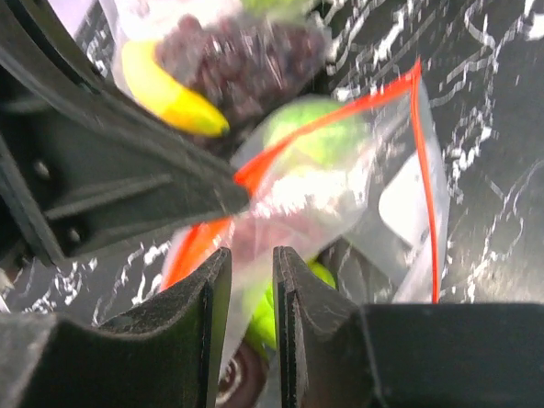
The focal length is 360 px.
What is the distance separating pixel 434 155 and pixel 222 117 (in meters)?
0.169

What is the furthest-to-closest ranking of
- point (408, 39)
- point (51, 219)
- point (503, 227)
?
1. point (408, 39)
2. point (503, 227)
3. point (51, 219)

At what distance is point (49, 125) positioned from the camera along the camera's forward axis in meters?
0.128

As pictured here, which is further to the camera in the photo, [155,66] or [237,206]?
[155,66]

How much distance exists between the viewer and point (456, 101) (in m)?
0.274

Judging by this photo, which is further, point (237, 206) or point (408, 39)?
point (408, 39)

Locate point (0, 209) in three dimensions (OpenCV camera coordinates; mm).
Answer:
(-100, 2, 132)

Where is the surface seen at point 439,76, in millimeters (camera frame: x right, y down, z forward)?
(132, -100, 284)

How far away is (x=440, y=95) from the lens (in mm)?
281

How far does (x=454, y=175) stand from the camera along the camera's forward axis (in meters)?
0.263

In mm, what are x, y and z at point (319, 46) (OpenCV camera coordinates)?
(38, -127, 293)

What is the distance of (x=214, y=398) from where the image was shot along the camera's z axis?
116 mm

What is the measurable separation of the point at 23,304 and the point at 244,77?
41.6 centimetres

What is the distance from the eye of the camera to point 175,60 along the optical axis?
300 millimetres

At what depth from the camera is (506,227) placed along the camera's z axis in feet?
0.787

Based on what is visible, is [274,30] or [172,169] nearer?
[172,169]

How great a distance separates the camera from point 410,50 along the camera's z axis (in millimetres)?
301

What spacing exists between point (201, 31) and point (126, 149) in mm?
193

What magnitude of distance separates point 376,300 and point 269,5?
26.2 centimetres

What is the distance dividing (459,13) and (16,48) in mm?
308

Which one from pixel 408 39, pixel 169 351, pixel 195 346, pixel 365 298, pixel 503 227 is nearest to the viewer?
pixel 169 351

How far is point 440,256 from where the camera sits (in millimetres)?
254

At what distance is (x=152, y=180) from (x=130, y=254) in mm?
276
